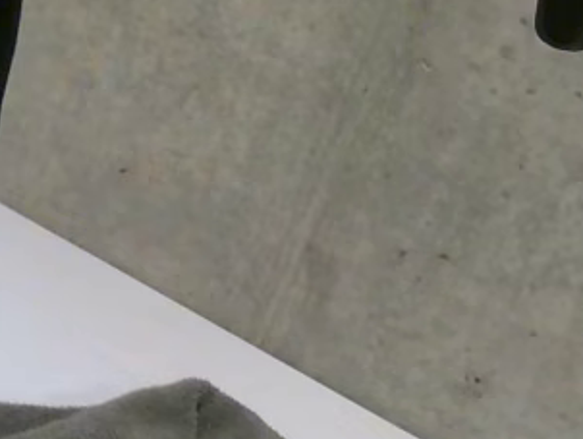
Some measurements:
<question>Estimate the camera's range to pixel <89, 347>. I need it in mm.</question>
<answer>Its depth is about 648 millimeters.</answer>
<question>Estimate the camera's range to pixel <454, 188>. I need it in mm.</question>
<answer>Its depth is about 679 millimeters.</answer>
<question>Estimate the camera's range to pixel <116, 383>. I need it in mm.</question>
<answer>Its depth is about 607 millimeters.</answer>
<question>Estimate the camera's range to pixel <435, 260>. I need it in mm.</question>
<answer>Its depth is about 691 millimeters.</answer>
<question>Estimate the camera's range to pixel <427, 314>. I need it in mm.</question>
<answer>Its depth is about 697 millimeters.</answer>
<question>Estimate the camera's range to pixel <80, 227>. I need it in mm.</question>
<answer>Its depth is about 842 millimeters.</answer>
